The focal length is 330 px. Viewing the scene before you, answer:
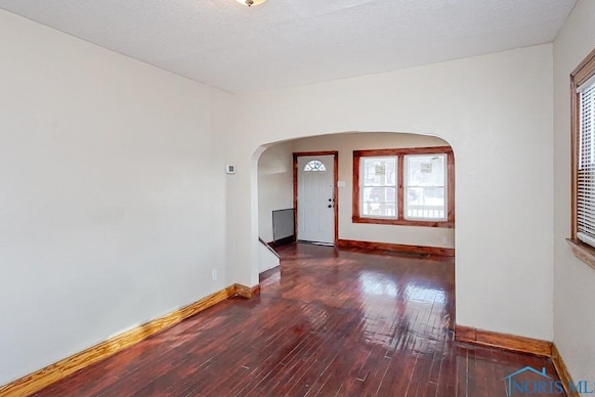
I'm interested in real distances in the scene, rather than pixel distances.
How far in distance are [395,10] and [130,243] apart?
2809 millimetres

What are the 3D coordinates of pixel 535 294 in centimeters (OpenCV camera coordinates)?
(196, 79, 281)

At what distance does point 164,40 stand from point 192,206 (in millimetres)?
1711

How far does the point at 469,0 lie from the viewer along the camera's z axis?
205cm

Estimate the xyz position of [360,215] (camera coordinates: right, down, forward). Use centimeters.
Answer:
(140, 37, 740)

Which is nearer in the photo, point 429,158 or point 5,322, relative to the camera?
point 5,322

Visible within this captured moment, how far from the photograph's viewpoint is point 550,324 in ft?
9.07

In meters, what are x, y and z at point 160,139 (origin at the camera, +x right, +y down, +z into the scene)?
(-1.36, -0.58, 3.25)

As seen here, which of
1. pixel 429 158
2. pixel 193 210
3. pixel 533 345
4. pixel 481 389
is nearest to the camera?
pixel 481 389

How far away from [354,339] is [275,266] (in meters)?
2.61

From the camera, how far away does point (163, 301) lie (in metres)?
3.31

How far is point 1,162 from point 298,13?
7.13ft

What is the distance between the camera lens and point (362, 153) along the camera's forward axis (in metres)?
7.31

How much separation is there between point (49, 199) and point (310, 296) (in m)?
2.94

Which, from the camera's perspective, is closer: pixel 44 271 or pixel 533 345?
pixel 44 271

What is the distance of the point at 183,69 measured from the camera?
325cm

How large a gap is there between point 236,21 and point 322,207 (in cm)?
573

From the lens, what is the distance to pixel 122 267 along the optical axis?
291 centimetres

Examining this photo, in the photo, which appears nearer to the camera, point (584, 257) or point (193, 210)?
point (584, 257)

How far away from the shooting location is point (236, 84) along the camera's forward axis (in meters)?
3.75

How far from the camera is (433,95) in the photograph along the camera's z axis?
3.11 metres

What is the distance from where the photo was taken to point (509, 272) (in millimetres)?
2890

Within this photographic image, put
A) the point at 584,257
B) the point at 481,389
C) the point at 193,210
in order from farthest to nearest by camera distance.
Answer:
the point at 193,210 > the point at 481,389 > the point at 584,257
